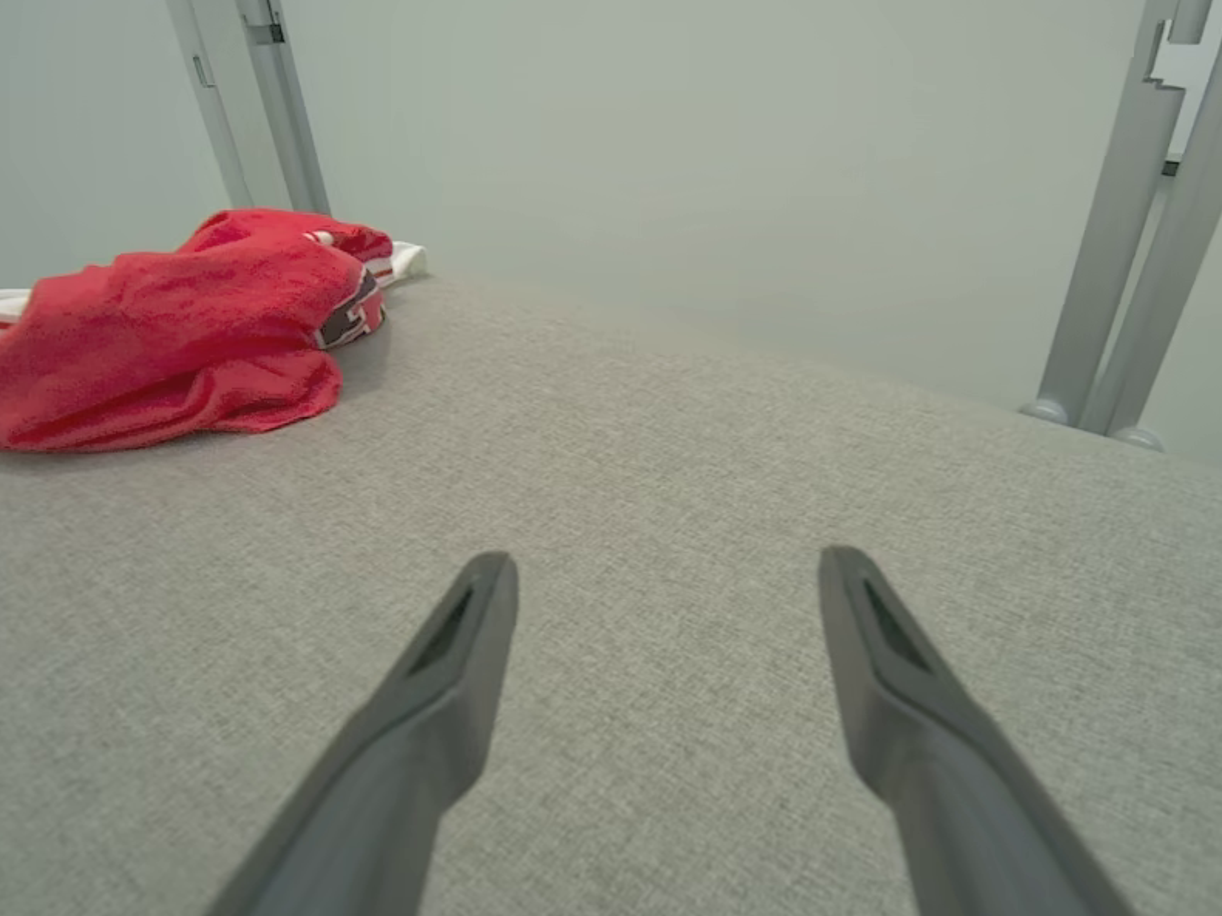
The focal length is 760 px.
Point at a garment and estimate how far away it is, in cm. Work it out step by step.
Position in the image: (145, 329)
Edge pixels: (157, 252), (181, 435)
Span in the image = √((181 - 157)² + (435 - 252)²) = 185 px
True span ≈ 7.5 cm
Depth = focal length · true span / span in the image = 760 · 7.5 / 185 = 30.8 cm
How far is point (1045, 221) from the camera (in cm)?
55.4
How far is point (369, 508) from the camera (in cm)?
27.6
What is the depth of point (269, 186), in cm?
110.6
